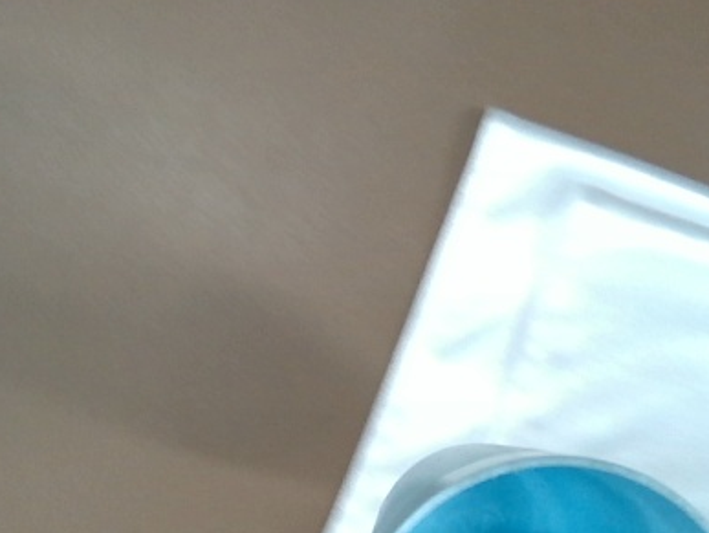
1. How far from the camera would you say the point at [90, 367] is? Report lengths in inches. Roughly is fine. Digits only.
12
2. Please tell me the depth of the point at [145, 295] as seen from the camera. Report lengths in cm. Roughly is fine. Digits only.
30
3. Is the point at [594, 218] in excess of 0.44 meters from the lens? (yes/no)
no
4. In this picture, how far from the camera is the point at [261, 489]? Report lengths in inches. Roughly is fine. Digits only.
12
